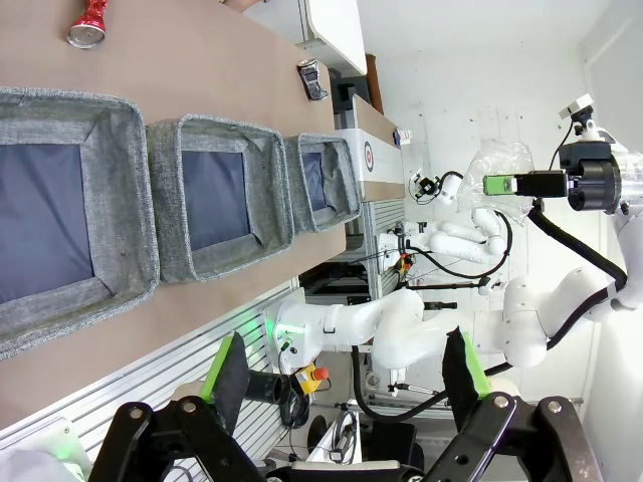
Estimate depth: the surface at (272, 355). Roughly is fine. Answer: ~39 in
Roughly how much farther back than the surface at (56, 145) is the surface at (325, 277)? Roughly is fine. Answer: ~92 in
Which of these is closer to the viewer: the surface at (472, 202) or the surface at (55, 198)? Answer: the surface at (55, 198)
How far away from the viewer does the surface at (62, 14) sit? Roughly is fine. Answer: ~12 in
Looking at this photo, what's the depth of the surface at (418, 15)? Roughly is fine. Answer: ~99 in
